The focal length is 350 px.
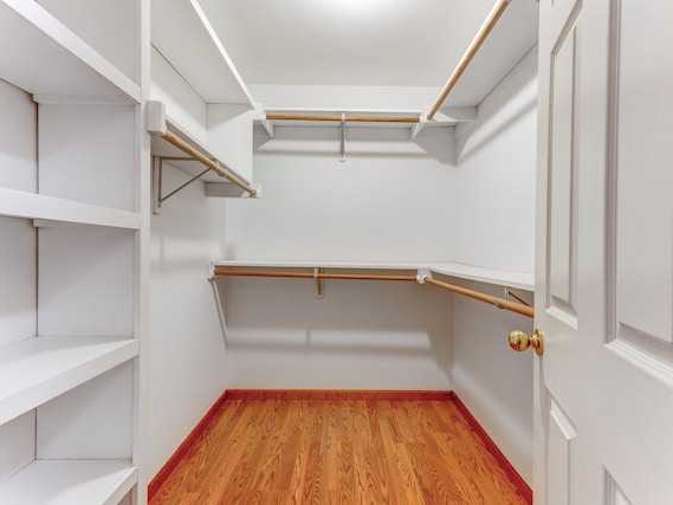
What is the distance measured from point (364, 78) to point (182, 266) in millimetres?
1607

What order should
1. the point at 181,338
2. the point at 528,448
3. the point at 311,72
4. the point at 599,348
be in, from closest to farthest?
the point at 599,348
the point at 528,448
the point at 181,338
the point at 311,72

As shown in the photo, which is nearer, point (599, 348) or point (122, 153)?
point (599, 348)

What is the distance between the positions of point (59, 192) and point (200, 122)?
4.24 ft

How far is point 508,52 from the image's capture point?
1.54m

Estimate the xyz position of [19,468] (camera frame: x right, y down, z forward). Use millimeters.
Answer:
(-657, 449, 730)

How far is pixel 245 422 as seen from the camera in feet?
6.82

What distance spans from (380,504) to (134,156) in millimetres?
1535

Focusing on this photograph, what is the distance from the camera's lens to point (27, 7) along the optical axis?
1.71 ft

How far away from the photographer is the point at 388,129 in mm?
2410

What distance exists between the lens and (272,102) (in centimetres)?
237

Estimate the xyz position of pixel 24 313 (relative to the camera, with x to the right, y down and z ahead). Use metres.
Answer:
(-0.67, 0.13, 0.76)

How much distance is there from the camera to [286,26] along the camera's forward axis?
1705 mm

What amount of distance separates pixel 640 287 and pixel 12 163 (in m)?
1.10

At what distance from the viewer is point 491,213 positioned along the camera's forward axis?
1.87 metres

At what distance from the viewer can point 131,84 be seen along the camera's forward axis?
29.1 inches

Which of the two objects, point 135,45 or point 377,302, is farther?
point 377,302

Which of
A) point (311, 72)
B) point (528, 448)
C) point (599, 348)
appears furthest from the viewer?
point (311, 72)

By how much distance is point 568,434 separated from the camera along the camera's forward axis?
60cm

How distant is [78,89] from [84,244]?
325 mm

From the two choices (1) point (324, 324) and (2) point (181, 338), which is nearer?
(2) point (181, 338)

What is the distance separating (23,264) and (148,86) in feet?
1.57

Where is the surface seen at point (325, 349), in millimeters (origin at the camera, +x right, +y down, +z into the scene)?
(-73, 681, 2437)
